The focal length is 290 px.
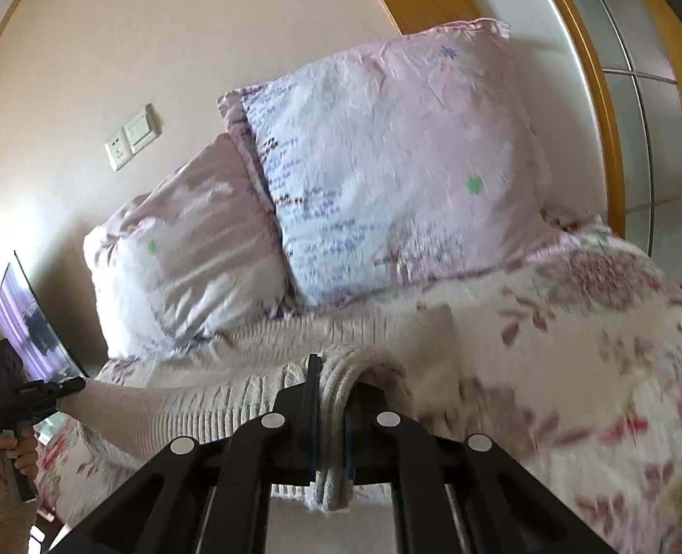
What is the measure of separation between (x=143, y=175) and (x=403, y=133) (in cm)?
55.1

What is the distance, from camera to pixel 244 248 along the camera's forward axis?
453mm

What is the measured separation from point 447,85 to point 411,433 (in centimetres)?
40.8

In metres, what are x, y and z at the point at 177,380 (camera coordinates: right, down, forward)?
(-0.270, 0.170, 0.411)

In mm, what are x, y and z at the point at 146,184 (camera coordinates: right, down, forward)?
(-429, -212, 527)

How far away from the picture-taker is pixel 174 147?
1.598 feet

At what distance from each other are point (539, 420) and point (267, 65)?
0.613 meters

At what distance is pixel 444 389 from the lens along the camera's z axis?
0.778 feet

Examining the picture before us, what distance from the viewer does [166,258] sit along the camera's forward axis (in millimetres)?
434

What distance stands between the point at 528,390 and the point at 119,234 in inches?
26.34

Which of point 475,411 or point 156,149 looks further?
point 156,149

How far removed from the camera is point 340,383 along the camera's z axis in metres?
0.094

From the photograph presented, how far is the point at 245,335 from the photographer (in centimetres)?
46.0

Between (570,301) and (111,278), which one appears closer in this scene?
(570,301)

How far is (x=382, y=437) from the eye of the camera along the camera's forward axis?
0.075 metres

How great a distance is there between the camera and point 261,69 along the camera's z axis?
412 mm

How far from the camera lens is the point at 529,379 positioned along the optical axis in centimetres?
21.6

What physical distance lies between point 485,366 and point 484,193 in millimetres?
219

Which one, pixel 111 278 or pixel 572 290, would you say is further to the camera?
pixel 111 278

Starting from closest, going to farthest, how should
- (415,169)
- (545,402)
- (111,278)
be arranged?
(545,402) < (415,169) < (111,278)

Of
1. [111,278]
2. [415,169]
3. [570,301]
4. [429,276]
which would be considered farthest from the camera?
[111,278]

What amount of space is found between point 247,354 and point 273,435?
0.380 metres

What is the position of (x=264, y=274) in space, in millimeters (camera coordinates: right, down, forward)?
(-122, -5, 461)
